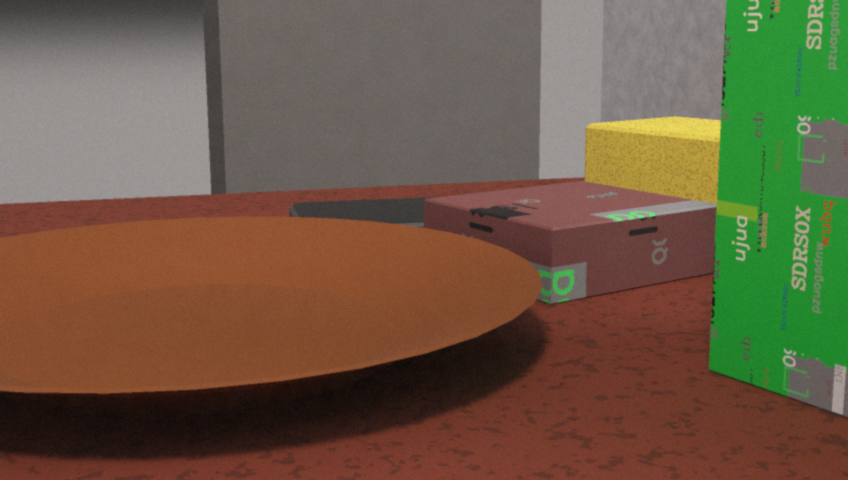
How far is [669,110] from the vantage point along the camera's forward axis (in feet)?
15.878

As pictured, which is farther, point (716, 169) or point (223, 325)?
point (716, 169)

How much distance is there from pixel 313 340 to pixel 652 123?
0.321 metres

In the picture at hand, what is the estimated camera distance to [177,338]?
32.2cm

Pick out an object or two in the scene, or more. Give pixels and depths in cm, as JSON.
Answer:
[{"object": "box", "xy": [587, 234], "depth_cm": 37.6}]

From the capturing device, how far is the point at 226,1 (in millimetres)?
1392

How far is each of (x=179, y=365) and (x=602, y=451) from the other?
0.119 metres

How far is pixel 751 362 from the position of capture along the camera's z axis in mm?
288

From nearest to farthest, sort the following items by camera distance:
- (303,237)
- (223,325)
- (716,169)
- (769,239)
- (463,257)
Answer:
(769,239)
(223,325)
(463,257)
(303,237)
(716,169)

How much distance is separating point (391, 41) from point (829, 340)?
1.233 meters

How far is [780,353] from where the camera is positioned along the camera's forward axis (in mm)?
279

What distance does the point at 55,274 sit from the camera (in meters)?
0.376

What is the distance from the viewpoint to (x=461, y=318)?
0.308 metres

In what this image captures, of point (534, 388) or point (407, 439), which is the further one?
point (534, 388)

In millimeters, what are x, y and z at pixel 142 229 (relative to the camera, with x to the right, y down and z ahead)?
(-107, -4, 414)

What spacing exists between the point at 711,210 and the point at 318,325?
16.3 cm

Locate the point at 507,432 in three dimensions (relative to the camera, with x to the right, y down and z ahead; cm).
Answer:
(2.0, 4.5, 25.8)

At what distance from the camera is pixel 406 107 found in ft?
4.853
